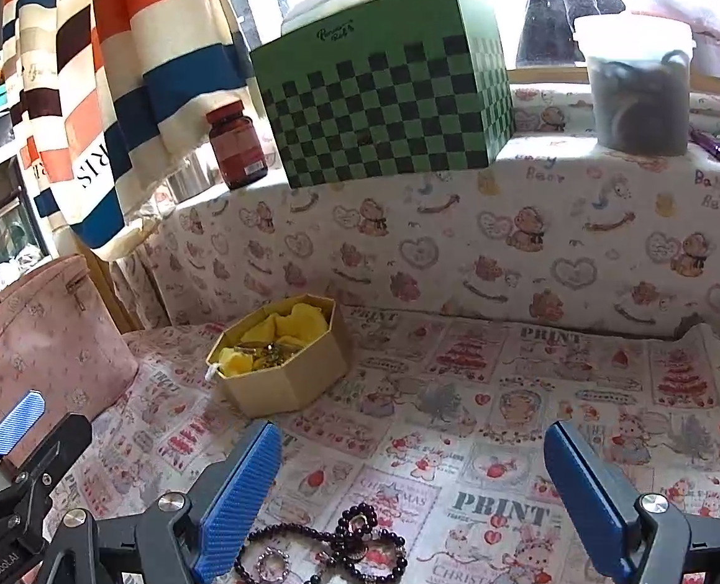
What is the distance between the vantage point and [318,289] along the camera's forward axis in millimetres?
421

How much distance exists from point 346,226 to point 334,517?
0.248 meters

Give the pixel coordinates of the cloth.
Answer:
(537, 449)

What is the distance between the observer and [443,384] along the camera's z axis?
0.888 feet

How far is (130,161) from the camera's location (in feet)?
1.237

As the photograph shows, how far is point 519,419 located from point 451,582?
0.116 meters

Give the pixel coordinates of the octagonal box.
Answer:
[284,362]

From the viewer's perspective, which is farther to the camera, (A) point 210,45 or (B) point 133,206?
(B) point 133,206

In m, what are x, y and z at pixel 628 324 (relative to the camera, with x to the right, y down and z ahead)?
(0.219, 0.023, 0.257)

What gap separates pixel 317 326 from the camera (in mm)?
327

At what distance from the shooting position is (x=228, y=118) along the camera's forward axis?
15.64 inches

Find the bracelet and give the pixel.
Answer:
(352,548)

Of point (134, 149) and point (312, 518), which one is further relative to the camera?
point (134, 149)

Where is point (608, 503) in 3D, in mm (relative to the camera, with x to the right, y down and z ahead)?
(53, 46, 61)

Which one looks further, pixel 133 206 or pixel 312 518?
pixel 133 206

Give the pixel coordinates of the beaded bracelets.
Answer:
(321, 554)

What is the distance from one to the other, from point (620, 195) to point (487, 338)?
160mm

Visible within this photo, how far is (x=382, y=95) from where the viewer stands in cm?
23.9

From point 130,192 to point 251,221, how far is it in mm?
166

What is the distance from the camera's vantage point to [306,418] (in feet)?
0.904

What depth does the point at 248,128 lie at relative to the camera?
407 millimetres
